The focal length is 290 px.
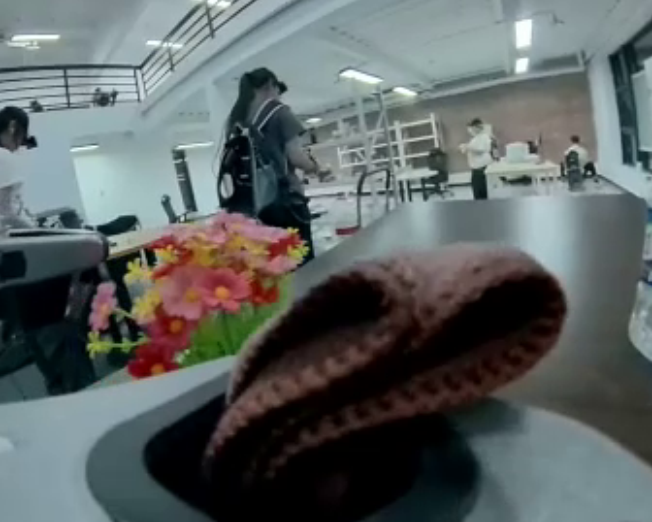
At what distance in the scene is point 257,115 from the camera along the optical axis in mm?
1380

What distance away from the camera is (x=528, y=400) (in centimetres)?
22.4

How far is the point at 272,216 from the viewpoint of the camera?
1.47 metres

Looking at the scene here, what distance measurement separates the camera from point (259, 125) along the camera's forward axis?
135.8cm

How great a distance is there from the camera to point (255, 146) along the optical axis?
1333 millimetres

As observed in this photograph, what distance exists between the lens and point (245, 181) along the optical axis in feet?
4.59
